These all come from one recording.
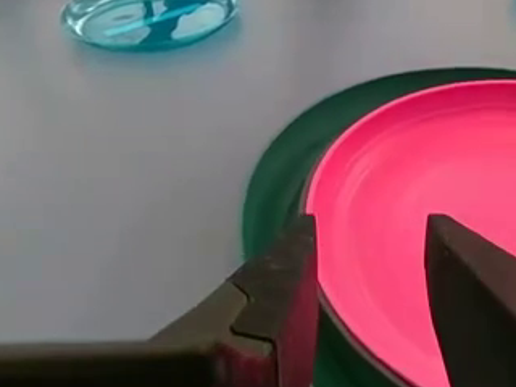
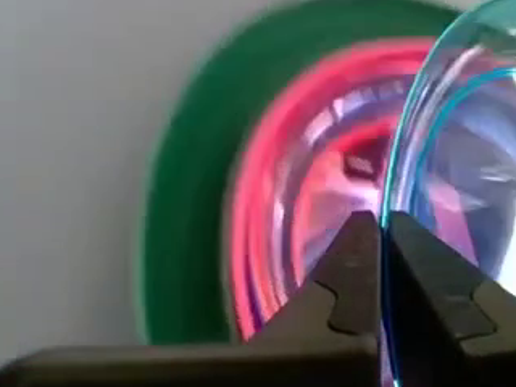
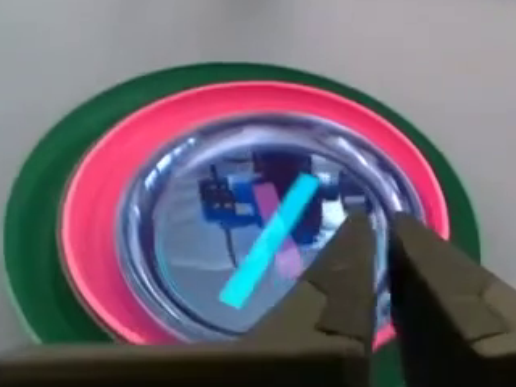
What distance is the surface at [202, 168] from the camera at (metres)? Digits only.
0.305
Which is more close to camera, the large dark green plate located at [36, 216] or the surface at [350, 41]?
large dark green plate located at [36, 216]
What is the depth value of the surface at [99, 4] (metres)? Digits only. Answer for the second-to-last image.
0.214
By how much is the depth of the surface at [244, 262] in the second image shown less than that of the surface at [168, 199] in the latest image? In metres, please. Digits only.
0.143
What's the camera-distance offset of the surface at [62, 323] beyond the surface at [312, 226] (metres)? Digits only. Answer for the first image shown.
0.146
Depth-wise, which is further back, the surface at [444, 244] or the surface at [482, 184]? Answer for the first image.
surface at [482, 184]
